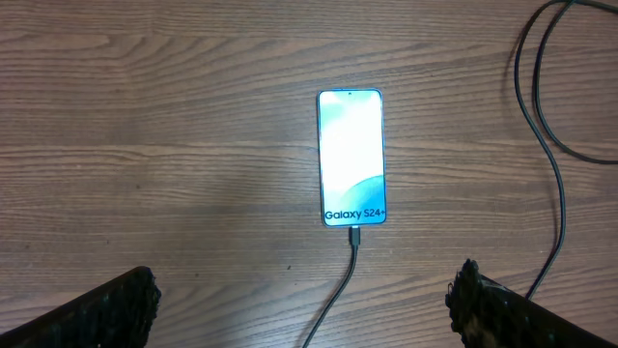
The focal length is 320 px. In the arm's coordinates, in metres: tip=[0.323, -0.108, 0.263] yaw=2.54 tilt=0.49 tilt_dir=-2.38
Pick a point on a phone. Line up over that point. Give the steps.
Phone: pixel (351, 119)
Spot straight below the gripper: (283, 209)
Offset right in the picture ~ 0.076 m
Offset up in the picture ~ 0.104 m
Picture right, in the arm's axes = (cos(yaw), sin(yaw)) = (cos(2.54), sin(2.54)) = (-0.824, 0.566)
Picture up, in the arm's axes = (-sin(yaw), cos(yaw)) = (-0.566, -0.824)
Move = offset right * picture right + offset up * picture up = 0.076 * (-0.824, 0.566) + 0.104 * (-0.566, -0.824) = (-0.121, -0.043) m
Target = tip + move = (0.323, -0.108) + (-0.121, -0.043) = (0.202, -0.151) m
Distance to move = sqrt((-0.121)**2 + (-0.043)**2) = 0.128 m
Lined up to begin with (within 0.02 m)? 0.128 >= 0.02, so no
